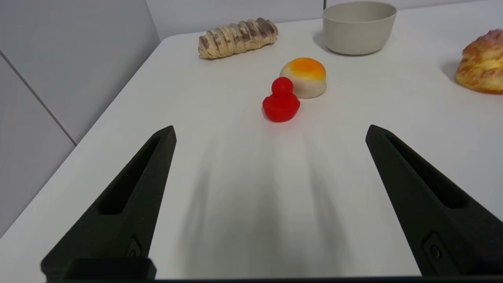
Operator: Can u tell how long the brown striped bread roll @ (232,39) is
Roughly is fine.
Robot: Approximately 0.15 m
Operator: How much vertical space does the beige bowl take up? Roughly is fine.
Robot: Approximately 0.06 m
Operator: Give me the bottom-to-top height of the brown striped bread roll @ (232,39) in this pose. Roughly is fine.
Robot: Approximately 0.04 m
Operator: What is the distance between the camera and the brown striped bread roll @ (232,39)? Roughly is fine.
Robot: Approximately 0.46 m
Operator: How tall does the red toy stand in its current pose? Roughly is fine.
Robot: Approximately 0.04 m
